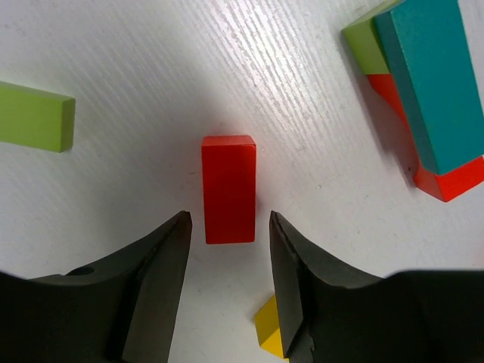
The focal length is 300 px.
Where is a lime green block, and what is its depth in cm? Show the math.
Position in the image: (35, 117)
Edge pixels: (30, 146), (40, 91)
Size in the image = √((40 − 30)² + (146 − 91)²) = 56 px
Physical size ≈ 2.5 cm
Depth = focal length × physical size / size in the image = 300 × 2.5 / 56 = 13.4 cm
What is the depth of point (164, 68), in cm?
14.0
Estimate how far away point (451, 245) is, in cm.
19.1
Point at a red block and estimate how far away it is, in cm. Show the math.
Position in the image: (228, 155)
Edge pixels: (203, 189), (255, 189)
Size in the image = 255 − 203 = 52 px
Physical size ≈ 2.4 cm
Depth = focal length × physical size / size in the image = 300 × 2.4 / 52 = 13.8 cm
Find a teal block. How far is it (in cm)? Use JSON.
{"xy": [420, 32], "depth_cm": 11.1}
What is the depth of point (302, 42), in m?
0.142
